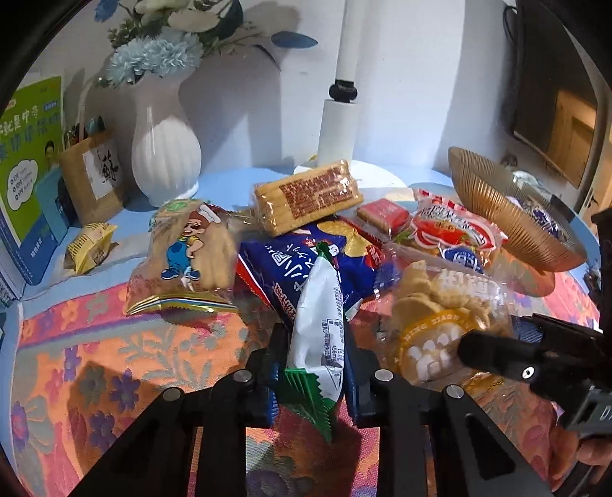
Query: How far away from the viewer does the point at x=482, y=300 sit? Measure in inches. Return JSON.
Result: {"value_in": 3.7}
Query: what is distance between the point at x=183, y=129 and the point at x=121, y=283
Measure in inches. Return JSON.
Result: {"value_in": 7.2}
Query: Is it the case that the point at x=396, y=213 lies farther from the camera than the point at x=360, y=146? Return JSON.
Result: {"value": false}
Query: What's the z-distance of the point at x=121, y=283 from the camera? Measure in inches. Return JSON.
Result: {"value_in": 5.9}
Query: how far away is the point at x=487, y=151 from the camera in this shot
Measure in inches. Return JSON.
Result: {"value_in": 16.4}
